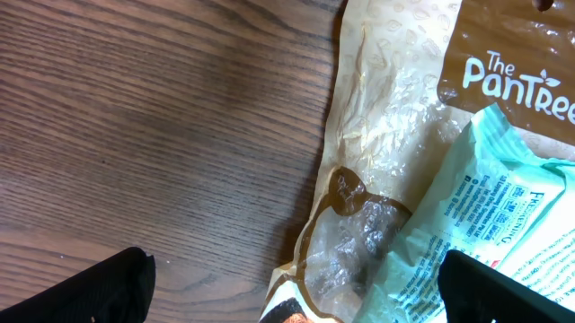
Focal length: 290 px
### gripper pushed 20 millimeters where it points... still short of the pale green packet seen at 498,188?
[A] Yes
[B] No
B

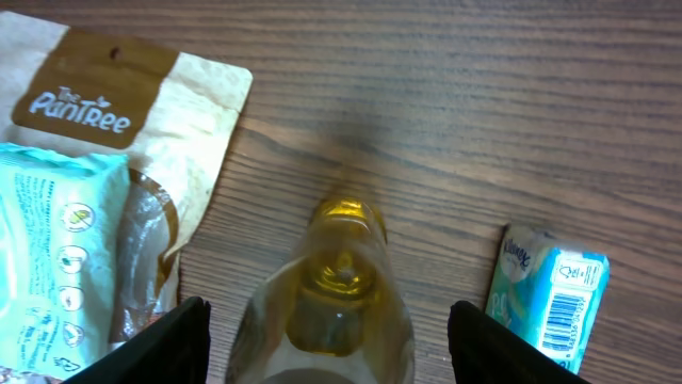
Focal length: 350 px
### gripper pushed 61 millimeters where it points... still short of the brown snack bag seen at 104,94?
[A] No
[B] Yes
B

